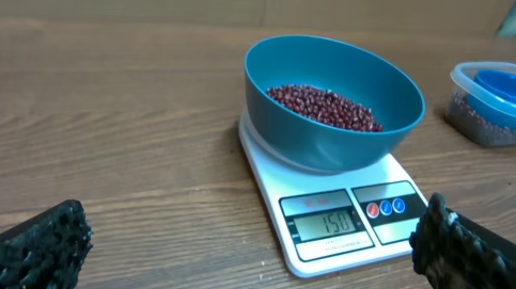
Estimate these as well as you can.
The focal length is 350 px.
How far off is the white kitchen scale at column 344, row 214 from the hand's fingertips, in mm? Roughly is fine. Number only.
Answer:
226
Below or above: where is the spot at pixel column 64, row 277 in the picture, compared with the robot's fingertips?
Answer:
below
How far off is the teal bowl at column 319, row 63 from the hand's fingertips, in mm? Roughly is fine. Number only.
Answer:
318
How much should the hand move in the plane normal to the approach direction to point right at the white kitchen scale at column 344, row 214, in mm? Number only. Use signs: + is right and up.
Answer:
(74, -149)
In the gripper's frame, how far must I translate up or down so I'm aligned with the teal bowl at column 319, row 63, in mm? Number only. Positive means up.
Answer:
-67
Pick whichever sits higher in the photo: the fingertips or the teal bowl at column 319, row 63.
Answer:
the teal bowl at column 319, row 63
